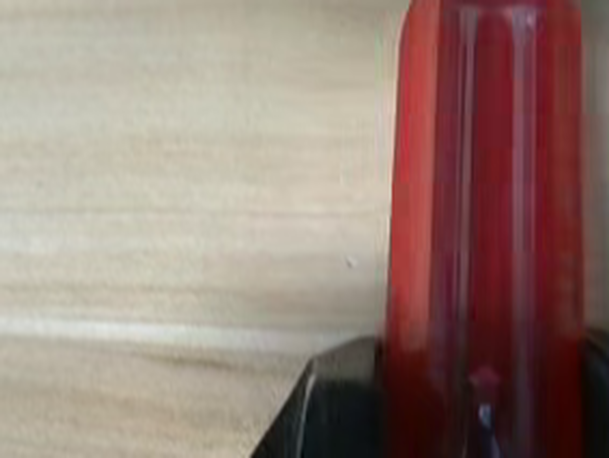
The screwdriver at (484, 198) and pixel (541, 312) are 0.014m apart.
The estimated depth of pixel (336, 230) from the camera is 0.120m.
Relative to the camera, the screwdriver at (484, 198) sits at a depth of 0.094m.
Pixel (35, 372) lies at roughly 0.124m from the camera.
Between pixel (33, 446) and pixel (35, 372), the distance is 0.010m.
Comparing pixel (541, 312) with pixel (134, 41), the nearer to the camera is pixel (541, 312).
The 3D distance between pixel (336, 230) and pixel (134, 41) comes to 0.045m.
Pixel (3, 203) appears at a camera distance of 0.133m.
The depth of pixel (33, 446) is 0.120m.
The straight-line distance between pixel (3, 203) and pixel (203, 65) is 0.036m.
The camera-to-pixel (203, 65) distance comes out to 0.132m.
